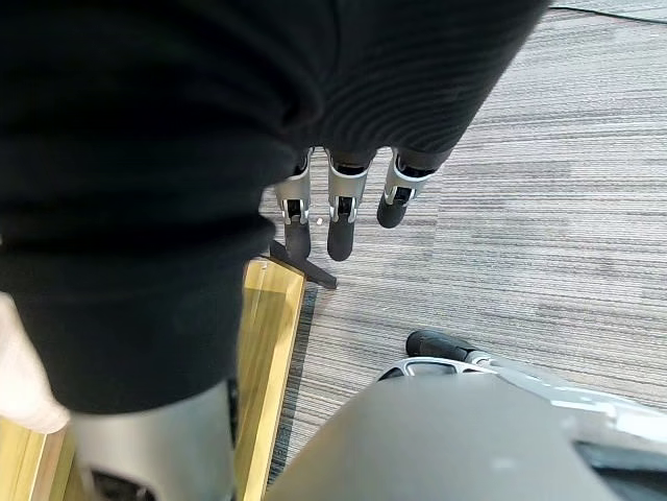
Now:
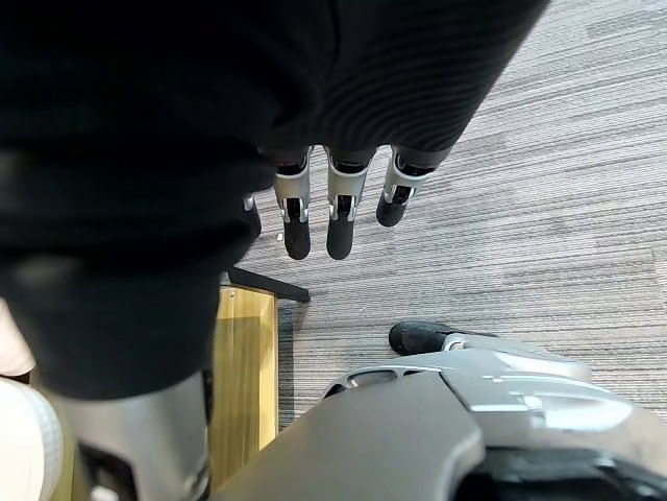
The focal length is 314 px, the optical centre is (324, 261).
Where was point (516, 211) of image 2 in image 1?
[566, 243]
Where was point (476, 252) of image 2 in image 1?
[515, 276]
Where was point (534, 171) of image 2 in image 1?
[593, 207]
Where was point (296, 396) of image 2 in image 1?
[304, 377]
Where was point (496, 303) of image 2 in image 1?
[524, 331]
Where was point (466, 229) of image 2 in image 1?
[509, 251]
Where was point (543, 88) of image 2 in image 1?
[623, 124]
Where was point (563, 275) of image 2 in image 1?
[600, 318]
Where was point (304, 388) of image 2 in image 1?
[313, 372]
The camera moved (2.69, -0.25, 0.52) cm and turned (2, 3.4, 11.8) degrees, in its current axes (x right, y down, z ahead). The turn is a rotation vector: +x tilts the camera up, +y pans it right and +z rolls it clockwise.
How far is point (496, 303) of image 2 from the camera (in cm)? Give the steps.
Match in image 1: (524, 331)
Lens distortion: small
Without the rotation = (524, 331) rotated by (-2, -3.4, -11.8) degrees = (511, 300)
Shift in x = 511 − 496 = 15 px
Pixels from centre = 511 − 324 = 187 px
Depth = (focal length × move right − pixels from centre × move ahead) ÷ shift = (314 × 2.69 − 187 × 0.52) ÷ 15 = (844.66 − 97.24) ÷ 15 = 747.42 ÷ 15 = 49.8 cm
